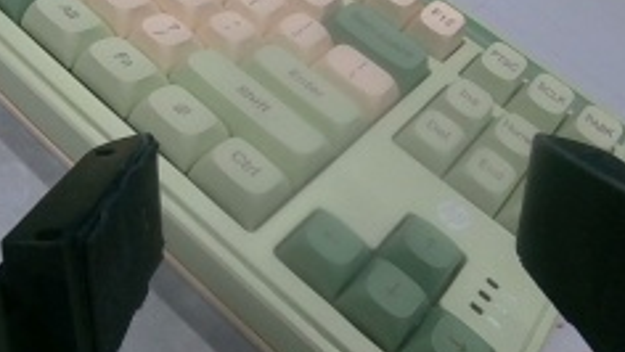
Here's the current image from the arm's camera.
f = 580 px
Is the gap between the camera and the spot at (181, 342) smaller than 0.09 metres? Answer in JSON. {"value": false}
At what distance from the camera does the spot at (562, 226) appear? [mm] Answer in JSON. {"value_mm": 90}
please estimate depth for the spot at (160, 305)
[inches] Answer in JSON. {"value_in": 5.9}
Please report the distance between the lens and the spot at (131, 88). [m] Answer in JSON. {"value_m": 0.154}
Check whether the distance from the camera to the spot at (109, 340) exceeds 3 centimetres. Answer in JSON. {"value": true}
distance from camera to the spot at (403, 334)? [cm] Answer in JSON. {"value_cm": 13.7}
